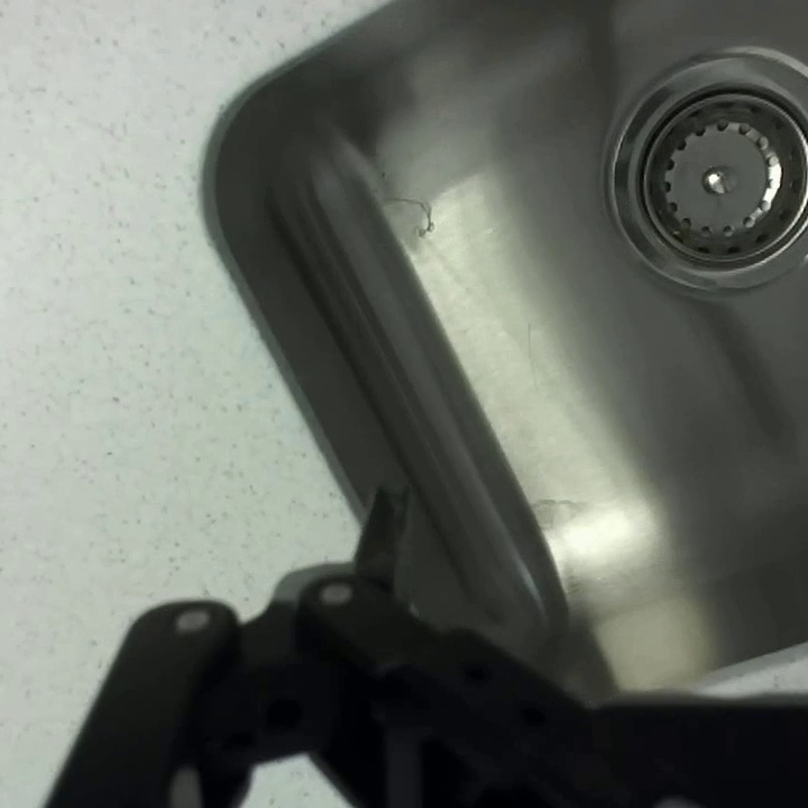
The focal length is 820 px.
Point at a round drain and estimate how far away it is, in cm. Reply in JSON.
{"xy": [727, 198], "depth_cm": 42.6}
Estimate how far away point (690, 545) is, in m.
0.445
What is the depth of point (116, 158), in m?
0.291
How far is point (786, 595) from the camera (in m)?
0.396
